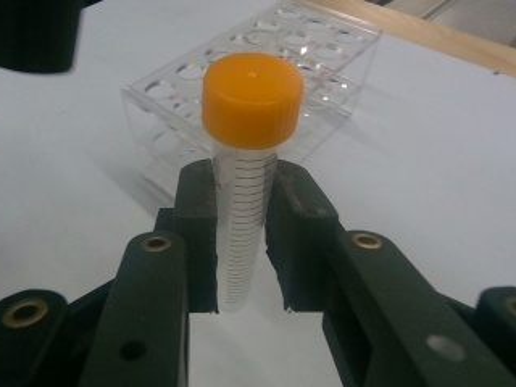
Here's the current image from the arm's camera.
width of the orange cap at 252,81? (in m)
About 0.017 m.
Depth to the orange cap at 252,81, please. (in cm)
It's about 6.1 cm away.
